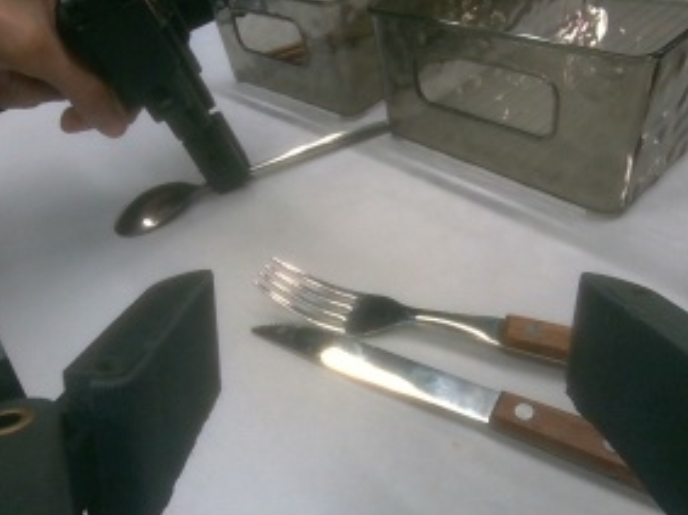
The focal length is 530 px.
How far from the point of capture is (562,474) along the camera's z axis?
164 mm

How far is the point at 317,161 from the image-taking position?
1.073 feet

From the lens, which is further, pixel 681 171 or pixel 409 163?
pixel 409 163

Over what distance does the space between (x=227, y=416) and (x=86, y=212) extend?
0.638ft

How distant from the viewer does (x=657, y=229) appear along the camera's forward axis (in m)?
0.233

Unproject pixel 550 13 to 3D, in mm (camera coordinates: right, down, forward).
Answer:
(156, -184, 399)

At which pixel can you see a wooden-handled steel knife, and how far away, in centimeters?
(414, 382), 19.6 centimeters

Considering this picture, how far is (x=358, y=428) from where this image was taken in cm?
18.8

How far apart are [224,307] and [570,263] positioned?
15.6 cm

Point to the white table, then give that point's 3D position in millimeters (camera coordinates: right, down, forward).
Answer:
[414,236], at (34, -10, 259)

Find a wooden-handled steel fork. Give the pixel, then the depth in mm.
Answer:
(378,312), 224 mm

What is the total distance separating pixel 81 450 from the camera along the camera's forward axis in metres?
0.062

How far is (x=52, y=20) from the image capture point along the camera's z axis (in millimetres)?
238

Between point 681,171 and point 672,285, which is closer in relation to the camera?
point 672,285

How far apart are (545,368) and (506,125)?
0.393 feet

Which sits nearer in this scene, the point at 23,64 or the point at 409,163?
the point at 23,64

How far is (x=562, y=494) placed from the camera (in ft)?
0.524

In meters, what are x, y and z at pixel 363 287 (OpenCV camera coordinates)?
(0.009, 0.014, 0.239)

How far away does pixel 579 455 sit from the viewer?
0.528 feet

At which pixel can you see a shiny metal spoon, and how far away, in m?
(159, 205), 0.313 m

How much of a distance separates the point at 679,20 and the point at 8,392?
19.36 inches
